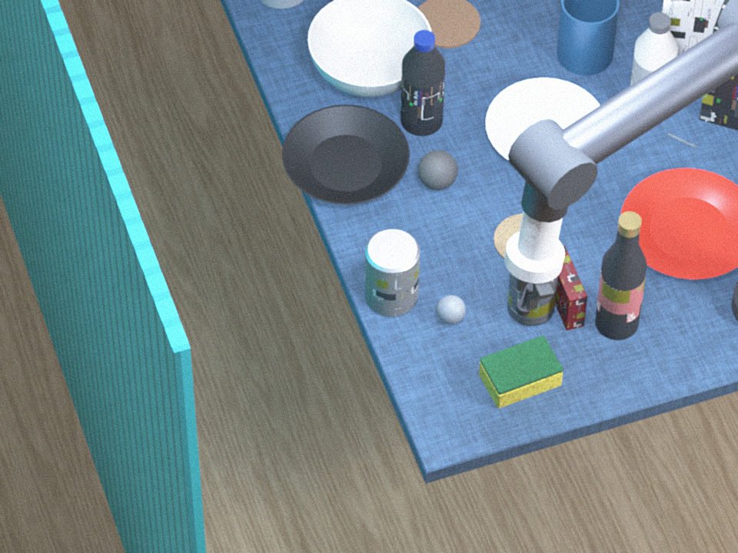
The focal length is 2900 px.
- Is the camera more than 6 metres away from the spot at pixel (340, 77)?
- No.
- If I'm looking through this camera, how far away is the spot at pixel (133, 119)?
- 5.15 metres.
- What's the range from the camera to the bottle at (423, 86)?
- 4.07 metres.
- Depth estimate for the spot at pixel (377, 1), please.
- 4.24 metres.
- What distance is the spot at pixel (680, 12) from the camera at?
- 4.11 metres.
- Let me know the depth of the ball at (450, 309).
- 3.94 metres.
